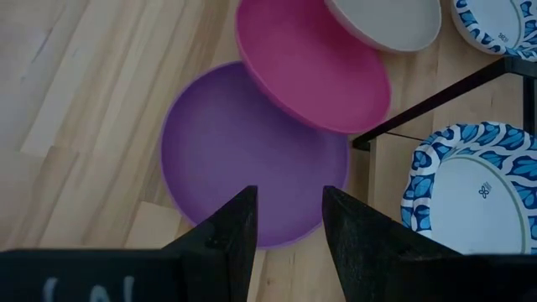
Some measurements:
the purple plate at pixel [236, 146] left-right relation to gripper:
left
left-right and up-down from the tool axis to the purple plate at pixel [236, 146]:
left 4.8 cm / down 3.7 cm
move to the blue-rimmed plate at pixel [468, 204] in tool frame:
right 19.9 cm / down 9.2 cm / forward 15.4 cm
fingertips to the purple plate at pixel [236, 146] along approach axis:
18.1 cm
